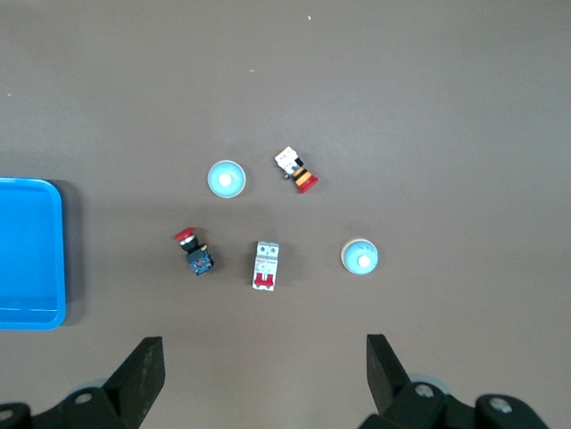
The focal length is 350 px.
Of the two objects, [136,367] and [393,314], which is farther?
[393,314]

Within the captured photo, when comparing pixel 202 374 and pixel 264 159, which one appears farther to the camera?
pixel 202 374

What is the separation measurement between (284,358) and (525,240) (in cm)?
49.8

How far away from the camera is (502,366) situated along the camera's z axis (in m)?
0.663

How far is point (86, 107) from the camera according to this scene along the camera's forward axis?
0.576m

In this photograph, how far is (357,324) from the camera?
2.113ft

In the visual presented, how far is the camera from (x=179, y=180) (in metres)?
0.597

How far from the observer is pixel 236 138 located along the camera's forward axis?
0.590 m

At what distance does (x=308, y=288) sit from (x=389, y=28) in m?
0.468

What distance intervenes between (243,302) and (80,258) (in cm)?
29.9

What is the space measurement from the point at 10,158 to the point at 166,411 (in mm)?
536

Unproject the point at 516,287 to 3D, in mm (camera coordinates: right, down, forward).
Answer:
(429, 134, 642)

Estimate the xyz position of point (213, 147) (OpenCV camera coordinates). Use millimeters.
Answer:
(-126, -118, 591)

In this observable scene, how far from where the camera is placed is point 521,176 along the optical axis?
24.11 inches

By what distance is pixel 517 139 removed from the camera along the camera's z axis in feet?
1.979

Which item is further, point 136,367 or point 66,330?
point 66,330

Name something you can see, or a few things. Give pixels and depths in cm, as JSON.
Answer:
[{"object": "bells", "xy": [226, 180], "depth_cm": 55.9}, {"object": "breaker", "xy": [266, 265], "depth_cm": 55.8}, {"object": "tray", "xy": [32, 254], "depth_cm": 60.4}, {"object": "buttons", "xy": [194, 250], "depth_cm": 59.2}]

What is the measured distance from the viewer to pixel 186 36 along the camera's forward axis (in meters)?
0.565
